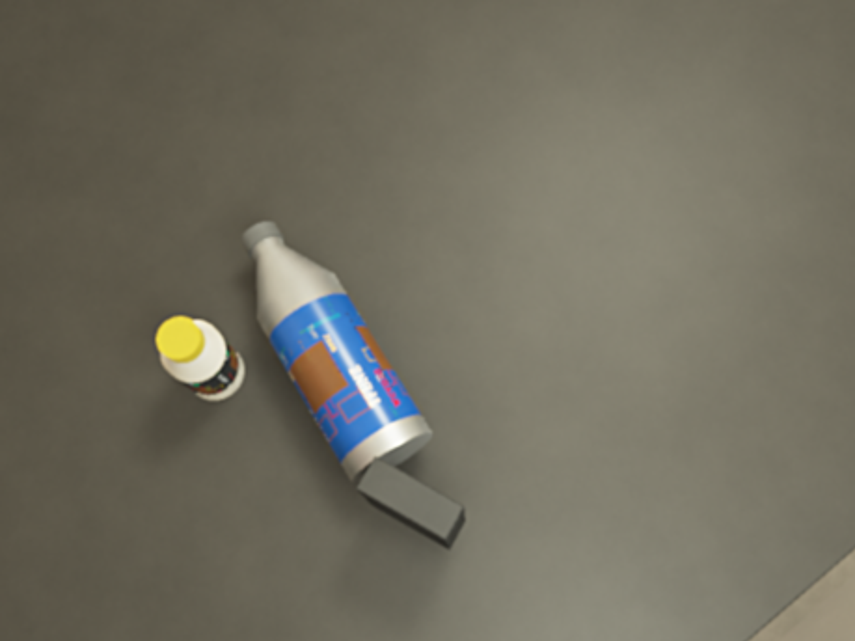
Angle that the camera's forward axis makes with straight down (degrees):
18
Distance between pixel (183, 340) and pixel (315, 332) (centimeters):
9.1
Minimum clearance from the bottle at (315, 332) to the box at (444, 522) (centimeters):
0.5
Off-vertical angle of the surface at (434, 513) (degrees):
90
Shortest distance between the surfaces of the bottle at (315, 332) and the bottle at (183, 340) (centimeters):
2.8
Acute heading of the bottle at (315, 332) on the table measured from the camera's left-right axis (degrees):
59
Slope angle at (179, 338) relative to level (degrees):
0
